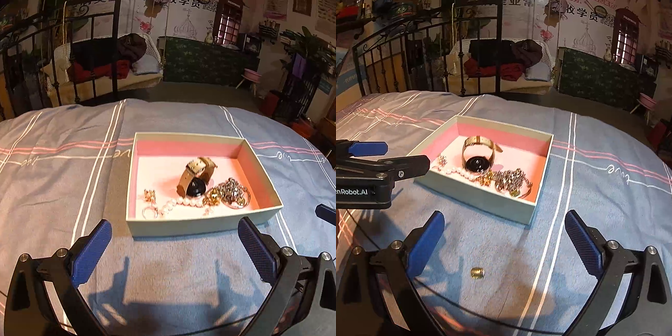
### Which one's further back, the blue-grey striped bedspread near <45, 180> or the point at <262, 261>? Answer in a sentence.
Of the two, the blue-grey striped bedspread near <45, 180> and the point at <262, 261>, the farther is the blue-grey striped bedspread near <45, 180>.

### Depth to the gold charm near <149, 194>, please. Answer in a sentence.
The camera sees the gold charm near <149, 194> at a depth of 22.7 cm.

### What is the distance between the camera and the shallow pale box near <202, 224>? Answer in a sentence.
In this image, the depth of the shallow pale box near <202, 224> is roughly 16.5 cm.

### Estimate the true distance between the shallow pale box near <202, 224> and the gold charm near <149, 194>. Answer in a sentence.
The distance from the shallow pale box near <202, 224> to the gold charm near <149, 194> is 9.2 cm.

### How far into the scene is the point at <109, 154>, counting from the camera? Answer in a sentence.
The point at <109, 154> has a depth from the camera of 29.3 cm.

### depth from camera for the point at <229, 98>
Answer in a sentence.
The z-distance from the camera to the point at <229, 98> is 200.9 cm.

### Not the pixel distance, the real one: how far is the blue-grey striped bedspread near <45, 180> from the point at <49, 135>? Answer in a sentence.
The direct distance between the blue-grey striped bedspread near <45, 180> and the point at <49, 135> works out to 16.7 cm.

